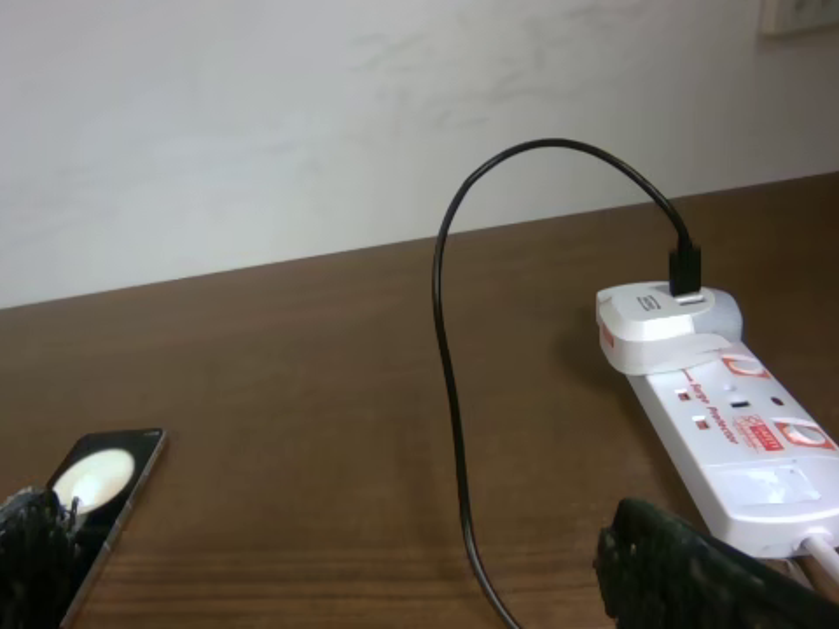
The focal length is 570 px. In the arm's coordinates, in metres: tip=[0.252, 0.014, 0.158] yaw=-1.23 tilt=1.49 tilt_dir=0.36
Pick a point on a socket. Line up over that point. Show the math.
Socket: pixel (745, 430)
Going straight down, the gripper lands: below the image
Gap right in the image: about 0.168 m
Gap up in the image: about 0.146 m
Image right, in the arm's axes = (cos(yaw), sin(yaw)) = (cos(-1.23), sin(-1.23)) = (0.334, -0.942)
Image up, in the arm's axes = (-sin(yaw), cos(yaw)) = (0.942, 0.334)
Move = gap right * image right + gap up * image up = 0.168 * (0.334, -0.942) + 0.146 * (0.942, 0.334) = (0.194, -0.109) m
New position = tip + move = (0.252, 0.014) + (0.194, -0.109) = (0.446, -0.095) m
Length of the move = sqrt(0.194^2 + (-0.109)^2) = 0.223 m
Already lined up (within 0.02 m)? 0.223 >= 0.02, so no
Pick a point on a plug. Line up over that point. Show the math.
Plug: pixel (666, 322)
Going straight down, the gripper lands: below the image
Gap right in the image: about 0.156 m
Gap up in the image: about 0.206 m
Image right, in the arm's axes = (cos(yaw), sin(yaw)) = (cos(-1.23), sin(-1.23)) = (0.334, -0.942)
Image up, in the arm's axes = (-sin(yaw), cos(yaw)) = (0.942, 0.334)
Move = gap right * image right + gap up * image up = 0.156 * (0.334, -0.942) + 0.206 * (0.942, 0.334) = (0.246, -0.078) m
New position = tip + move = (0.252, 0.014) + (0.246, -0.078) = (0.498, -0.064) m
Length of the move = sqrt(0.246^2 + (-0.078)^2) = 0.258 m
Already lined up (within 0.02 m)? 0.258 >= 0.02, so no
